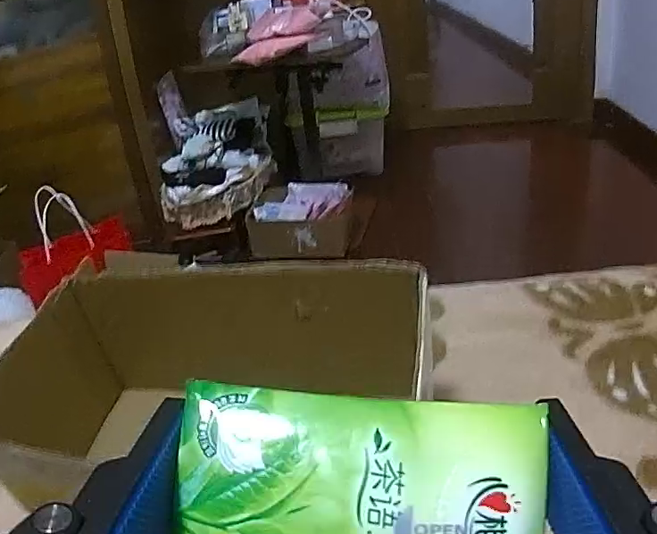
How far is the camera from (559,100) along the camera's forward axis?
190.9 centimetres

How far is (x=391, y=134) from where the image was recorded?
198.1cm

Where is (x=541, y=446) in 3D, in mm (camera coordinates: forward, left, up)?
(94, -40, -34)

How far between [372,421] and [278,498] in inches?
0.86

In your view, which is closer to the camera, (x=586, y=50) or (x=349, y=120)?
(x=349, y=120)

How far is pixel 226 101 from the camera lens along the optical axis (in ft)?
4.935

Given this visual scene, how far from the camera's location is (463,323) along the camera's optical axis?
1.355 feet

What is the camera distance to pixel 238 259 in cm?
119.7

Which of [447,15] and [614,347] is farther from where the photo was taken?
[447,15]

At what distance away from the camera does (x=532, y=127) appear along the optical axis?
6.411 feet

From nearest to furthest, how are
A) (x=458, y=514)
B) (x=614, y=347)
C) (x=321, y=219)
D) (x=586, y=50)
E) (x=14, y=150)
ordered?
(x=458, y=514)
(x=614, y=347)
(x=321, y=219)
(x=14, y=150)
(x=586, y=50)

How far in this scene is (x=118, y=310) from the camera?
357 millimetres

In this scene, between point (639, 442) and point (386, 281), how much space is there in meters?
0.188

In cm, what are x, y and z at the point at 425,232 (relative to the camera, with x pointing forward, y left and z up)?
(141.8, -25.1, 8.9)

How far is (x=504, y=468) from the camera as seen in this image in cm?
9.3

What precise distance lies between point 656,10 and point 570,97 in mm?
546

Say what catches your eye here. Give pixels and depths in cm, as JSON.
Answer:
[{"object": "green tissue pack", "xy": [365, 520], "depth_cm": 8.8}, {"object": "box", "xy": [204, 359], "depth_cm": 36.6}]

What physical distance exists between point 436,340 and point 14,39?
4.713 ft
